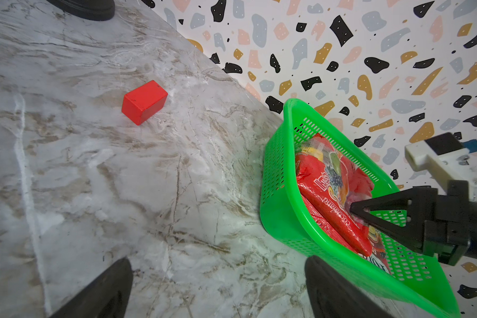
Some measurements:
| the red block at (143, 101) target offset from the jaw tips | left by 9 centimeters; up by 5 centimeters; forward by 18 centimeters |
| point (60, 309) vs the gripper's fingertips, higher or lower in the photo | lower |
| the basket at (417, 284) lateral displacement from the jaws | right by 35 centimeters |
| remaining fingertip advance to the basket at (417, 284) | 13 centimeters |
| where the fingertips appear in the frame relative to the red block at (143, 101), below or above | below |
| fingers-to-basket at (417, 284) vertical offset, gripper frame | down by 22 centimeters |
